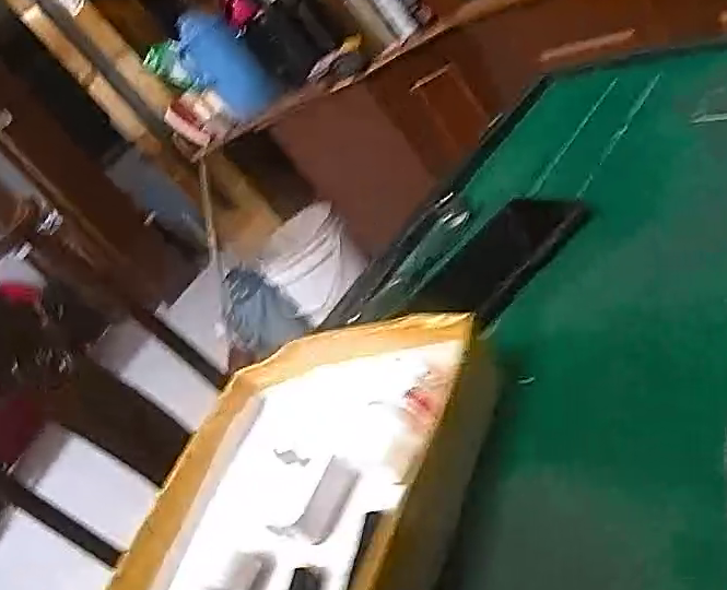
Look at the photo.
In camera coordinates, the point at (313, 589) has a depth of 28.8 centimeters.
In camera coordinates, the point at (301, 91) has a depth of 167.9 centimeters.
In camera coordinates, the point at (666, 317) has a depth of 30.5 centimeters.
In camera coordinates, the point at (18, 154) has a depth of 335.1 centimeters.
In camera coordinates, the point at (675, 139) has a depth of 43.3 centimeters.
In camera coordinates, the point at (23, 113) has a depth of 338.2 centimeters.
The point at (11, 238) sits 91.3 centimeters from the camera.
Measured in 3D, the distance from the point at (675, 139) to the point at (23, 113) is 375.5 centimeters.
